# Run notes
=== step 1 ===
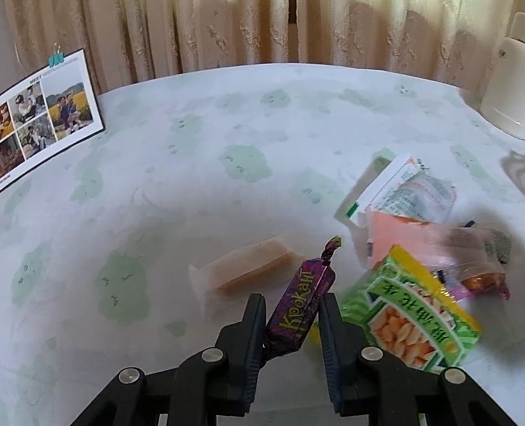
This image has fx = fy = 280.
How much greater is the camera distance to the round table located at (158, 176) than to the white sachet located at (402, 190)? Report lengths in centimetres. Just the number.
6.1
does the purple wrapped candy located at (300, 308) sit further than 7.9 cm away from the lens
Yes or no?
yes
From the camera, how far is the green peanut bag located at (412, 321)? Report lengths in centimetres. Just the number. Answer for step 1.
13.6
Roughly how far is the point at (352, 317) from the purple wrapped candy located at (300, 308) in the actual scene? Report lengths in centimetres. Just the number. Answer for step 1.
4.3
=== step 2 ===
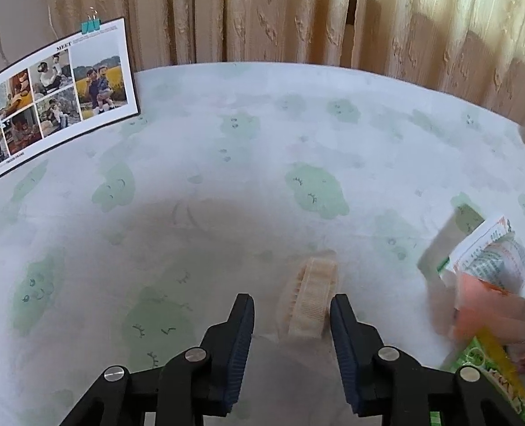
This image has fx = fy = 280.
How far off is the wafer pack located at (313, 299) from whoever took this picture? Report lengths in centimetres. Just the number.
14.8
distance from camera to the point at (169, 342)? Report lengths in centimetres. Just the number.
14.1
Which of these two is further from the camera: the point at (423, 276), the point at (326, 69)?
point at (326, 69)
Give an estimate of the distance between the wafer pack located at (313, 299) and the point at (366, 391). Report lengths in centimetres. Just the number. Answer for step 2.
8.3
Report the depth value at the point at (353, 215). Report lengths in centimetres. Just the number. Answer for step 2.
20.8
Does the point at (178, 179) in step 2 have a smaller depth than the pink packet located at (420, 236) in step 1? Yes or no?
no
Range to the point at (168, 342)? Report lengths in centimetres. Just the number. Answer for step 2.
14.1
